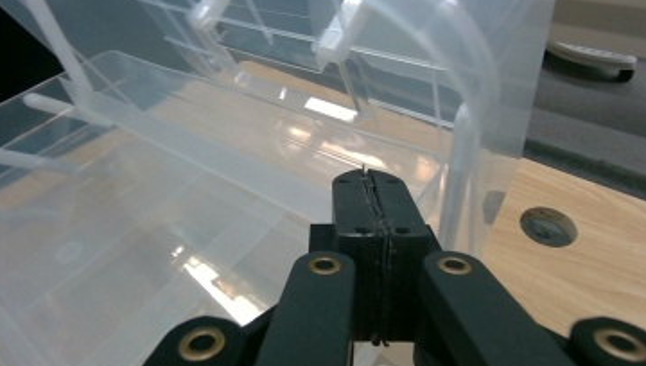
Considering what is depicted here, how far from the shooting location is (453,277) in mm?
70

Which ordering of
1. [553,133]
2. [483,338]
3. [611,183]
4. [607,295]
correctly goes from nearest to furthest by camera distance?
[483,338] → [607,295] → [611,183] → [553,133]

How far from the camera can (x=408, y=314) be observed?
85mm

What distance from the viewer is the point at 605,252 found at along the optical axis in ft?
1.118

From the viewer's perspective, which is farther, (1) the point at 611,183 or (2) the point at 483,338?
(1) the point at 611,183

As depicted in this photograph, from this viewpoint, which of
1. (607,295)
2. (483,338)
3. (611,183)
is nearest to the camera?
(483,338)

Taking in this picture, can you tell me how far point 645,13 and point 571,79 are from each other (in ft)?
1.969

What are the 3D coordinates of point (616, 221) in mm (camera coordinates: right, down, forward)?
(280, 37, 364)

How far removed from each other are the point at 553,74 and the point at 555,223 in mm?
1581

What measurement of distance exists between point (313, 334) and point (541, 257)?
1.152 feet

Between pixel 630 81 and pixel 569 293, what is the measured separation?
1704mm

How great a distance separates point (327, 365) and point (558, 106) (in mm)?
1731

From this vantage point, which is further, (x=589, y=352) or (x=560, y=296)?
(x=560, y=296)

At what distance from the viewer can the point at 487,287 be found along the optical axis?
0.219 feet

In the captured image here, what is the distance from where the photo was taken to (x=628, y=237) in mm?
349

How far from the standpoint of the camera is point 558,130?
1.388 m

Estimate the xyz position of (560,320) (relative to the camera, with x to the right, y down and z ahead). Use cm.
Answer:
(18.7, 10.8, 30.2)

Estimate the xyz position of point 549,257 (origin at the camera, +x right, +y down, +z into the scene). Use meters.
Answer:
(0.203, 0.067, 0.343)

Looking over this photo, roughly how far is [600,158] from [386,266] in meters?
1.491

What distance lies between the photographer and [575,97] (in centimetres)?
151.6

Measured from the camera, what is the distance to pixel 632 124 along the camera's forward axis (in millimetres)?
1364

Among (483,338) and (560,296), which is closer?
(483,338)

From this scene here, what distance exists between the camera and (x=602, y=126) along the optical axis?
1.377 metres
